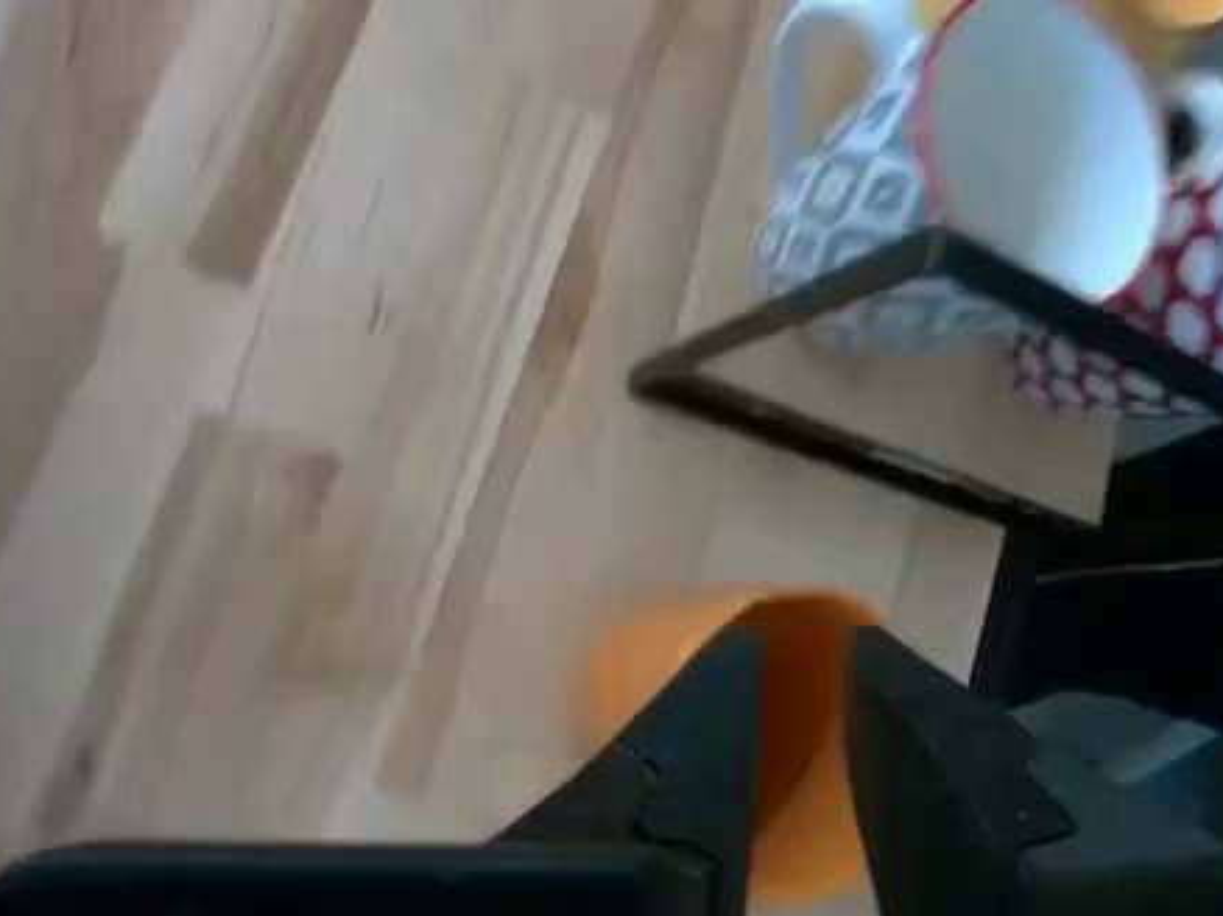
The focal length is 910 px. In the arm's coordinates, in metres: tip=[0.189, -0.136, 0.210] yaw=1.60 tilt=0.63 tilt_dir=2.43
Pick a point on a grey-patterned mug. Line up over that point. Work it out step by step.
Grey-patterned mug: at (998, 141)
Spot straight below the gripper: (471, 628)
Error right in the picture ~ 0.095 m
Error up in the picture ~ 0.121 m
Picture right, in the arm's axes = (cos(yaw), sin(yaw)) = (cos(1.60), sin(1.60)) = (-0.029, 1.000)
Picture up, in the arm's axes = (-sin(yaw), cos(yaw)) = (-1.000, -0.029)
Move = error right * picture right + error up * picture up = 0.095 * (-0.029, 1.000) + 0.121 * (-1.000, -0.029) = (-0.124, 0.091) m
New position = tip + move = (0.189, -0.136) + (-0.124, 0.091) = (0.065, -0.045) m
Distance to move = sqrt((-0.124)**2 + 0.091**2) = 0.154 m
Already lined up (within 0.02 m)? 0.154 >= 0.02, so no
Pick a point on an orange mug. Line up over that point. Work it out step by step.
Orange mug: at (799, 618)
Spot straight below the gripper: (471, 628)
Error right in the picture ~ 0.080 m
Error up in the picture ~ 0.005 m
Picture right, in the arm's axes = (cos(yaw), sin(yaw)) = (cos(1.60), sin(1.60)) = (-0.029, 1.000)
Picture up, in the arm's axes = (-sin(yaw), cos(yaw)) = (-1.000, -0.029)
Move = error right * picture right + error up * picture up = 0.080 * (-0.029, 1.000) + 0.005 * (-1.000, -0.029) = (-0.007, 0.080) m
New position = tip + move = (0.189, -0.136) + (-0.007, 0.080) = (0.182, -0.056) m
Distance to move = sqrt((-0.007)**2 + 0.080**2) = 0.080 m
Already lined up (within 0.02 m)? 0.080 >= 0.02, so no
